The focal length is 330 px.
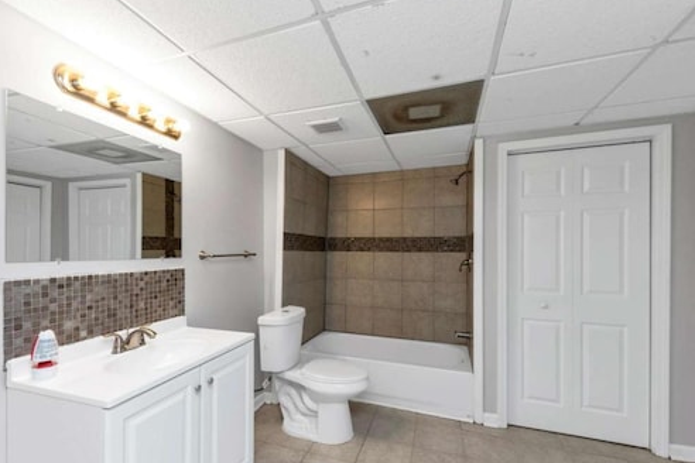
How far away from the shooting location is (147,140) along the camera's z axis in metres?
1.72

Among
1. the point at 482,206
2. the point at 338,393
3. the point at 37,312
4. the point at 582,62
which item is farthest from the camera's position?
the point at 482,206

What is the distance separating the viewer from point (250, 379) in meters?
1.64

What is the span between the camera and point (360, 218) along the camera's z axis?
3.66 meters

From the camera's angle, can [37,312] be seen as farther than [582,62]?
No

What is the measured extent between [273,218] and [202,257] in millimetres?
797

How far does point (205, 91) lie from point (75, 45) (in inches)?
21.7

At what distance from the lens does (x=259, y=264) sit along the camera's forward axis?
269cm

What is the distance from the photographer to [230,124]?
88.5 inches

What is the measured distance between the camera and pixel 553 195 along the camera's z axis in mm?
2434

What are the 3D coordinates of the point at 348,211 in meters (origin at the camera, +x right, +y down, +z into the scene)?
(-0.01, -0.21, 3.71)

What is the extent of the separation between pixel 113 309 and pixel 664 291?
3120 millimetres

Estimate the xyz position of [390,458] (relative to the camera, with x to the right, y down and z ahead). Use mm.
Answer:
(256, 1385, 1983)

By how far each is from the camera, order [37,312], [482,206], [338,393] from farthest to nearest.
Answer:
[482,206] → [338,393] → [37,312]

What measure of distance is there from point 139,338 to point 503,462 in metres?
2.16

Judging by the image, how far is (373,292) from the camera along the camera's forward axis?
357 cm

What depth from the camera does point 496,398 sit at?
2404mm

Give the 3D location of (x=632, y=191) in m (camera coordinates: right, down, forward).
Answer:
(1.86, -0.25, 2.30)

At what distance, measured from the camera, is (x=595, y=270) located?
2336mm

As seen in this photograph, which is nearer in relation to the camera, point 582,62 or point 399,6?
point 399,6

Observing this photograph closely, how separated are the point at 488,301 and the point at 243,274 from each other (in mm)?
1816

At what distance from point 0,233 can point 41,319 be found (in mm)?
344

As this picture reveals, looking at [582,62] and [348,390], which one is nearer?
[582,62]
